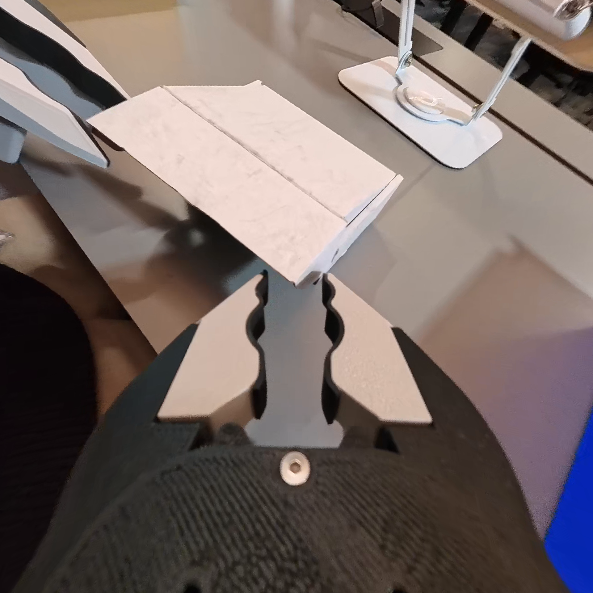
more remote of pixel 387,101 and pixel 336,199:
Pixel 387,101.
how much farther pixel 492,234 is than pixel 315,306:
8 centimetres.
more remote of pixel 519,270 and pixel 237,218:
Pixel 519,270.
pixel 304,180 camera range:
15 centimetres.
